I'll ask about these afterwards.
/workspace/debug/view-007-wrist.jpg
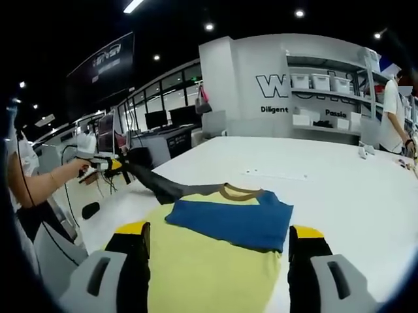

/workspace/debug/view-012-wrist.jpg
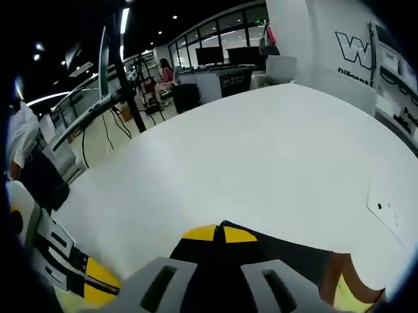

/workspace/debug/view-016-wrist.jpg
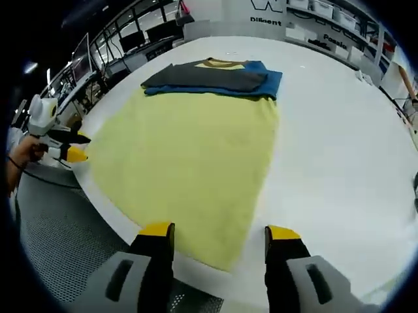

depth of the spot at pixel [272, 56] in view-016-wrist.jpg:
35.3 centimeters
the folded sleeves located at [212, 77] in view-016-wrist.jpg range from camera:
26.0 centimeters
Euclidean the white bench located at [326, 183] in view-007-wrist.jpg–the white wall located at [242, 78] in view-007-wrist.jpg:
259.1 centimeters
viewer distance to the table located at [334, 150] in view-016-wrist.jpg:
14.4 centimeters
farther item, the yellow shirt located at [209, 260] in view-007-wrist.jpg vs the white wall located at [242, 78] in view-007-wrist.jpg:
the white wall
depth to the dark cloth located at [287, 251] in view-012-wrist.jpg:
9.2 centimeters
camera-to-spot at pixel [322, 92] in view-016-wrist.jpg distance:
21.8 centimeters
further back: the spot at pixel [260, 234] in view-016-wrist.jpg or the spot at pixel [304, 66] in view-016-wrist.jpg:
the spot at pixel [304, 66] in view-016-wrist.jpg
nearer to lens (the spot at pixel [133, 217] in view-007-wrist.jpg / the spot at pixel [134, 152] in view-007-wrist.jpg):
the spot at pixel [133, 217] in view-007-wrist.jpg
